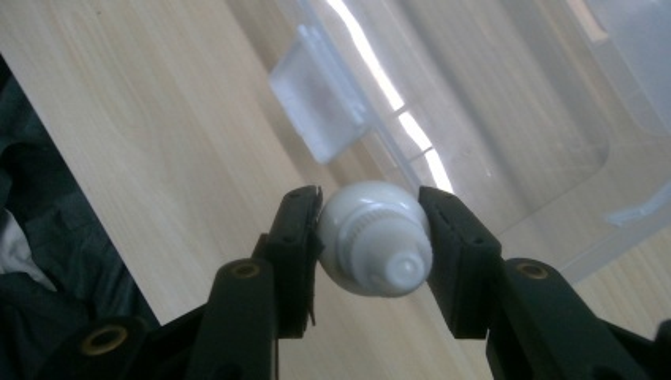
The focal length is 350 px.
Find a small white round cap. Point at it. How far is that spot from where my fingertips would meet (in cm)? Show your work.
Where the fingertips would meet: at (362, 209), depth ≈ 11.2 cm
Small white round cap: at (374, 238), depth ≈ 7.7 cm
Ahead = object depth − fingertip depth = 7.7 − 11.2 = -3.5 cm
Right of the fingertips ≈ 0.0 cm
Down from the fingertips ≈ 0.4 cm
Distance = √(ahead² + right² + down²) = √((-3.5)² + 0.0² + 0.4²) = 3.5 cm
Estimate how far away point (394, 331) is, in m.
0.276
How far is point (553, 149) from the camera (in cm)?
27.9
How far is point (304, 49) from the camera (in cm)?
18.9
